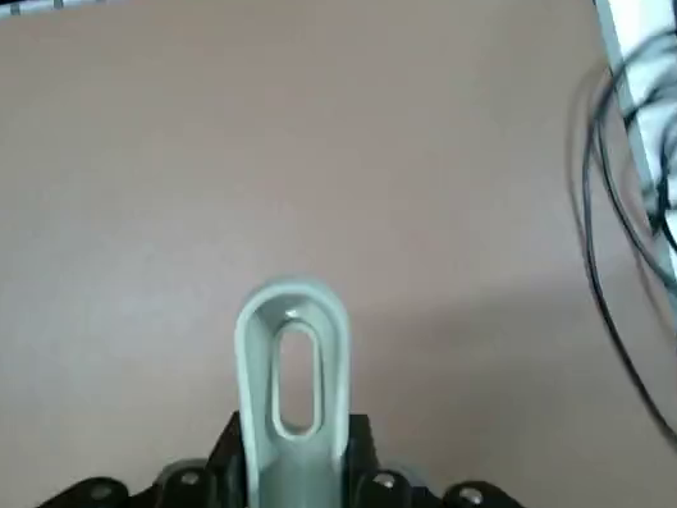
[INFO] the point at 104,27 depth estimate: 18.1 in.
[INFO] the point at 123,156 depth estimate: 17.4 in.
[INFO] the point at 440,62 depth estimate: 18.8 in.
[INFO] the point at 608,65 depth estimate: 19.2 in.
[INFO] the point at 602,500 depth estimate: 17.0 in.
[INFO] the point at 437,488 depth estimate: 16.7 in.
